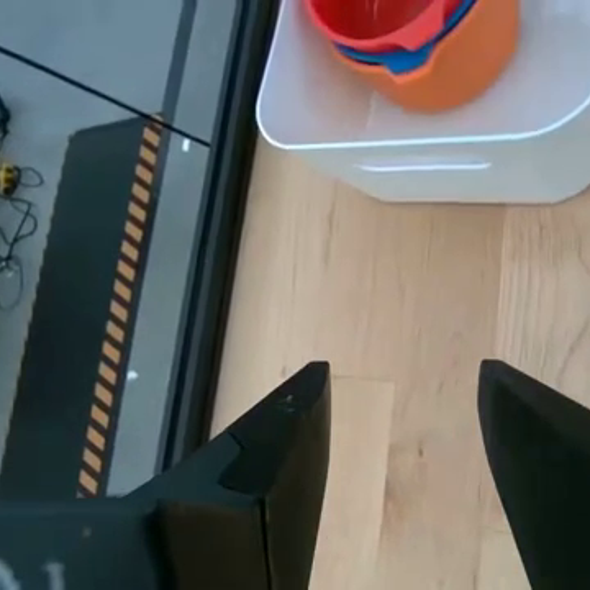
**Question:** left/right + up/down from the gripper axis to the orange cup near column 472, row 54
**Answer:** 3.8 cm to the right; 7.7 cm up

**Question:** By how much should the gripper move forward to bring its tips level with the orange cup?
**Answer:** 15.0 cm

